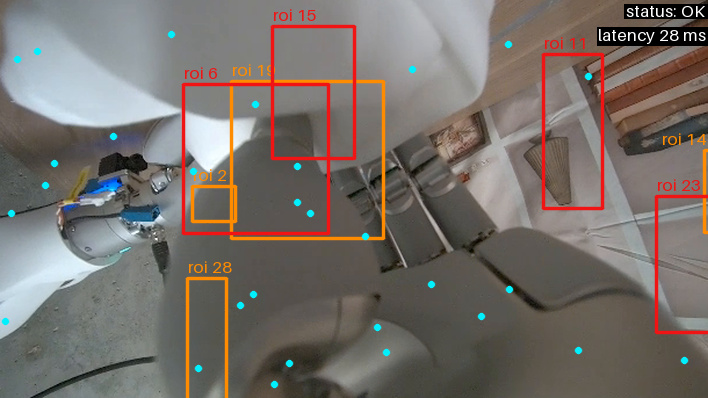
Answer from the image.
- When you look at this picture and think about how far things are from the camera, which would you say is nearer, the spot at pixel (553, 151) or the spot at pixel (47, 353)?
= spot at pixel (553, 151)
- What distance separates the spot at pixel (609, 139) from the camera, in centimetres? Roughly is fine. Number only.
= 45
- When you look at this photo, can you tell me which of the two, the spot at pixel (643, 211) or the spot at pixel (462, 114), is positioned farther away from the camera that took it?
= spot at pixel (462, 114)
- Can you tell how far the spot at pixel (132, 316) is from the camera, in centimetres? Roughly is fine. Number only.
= 69
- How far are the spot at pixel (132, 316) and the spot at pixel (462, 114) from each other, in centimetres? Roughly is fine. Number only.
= 97
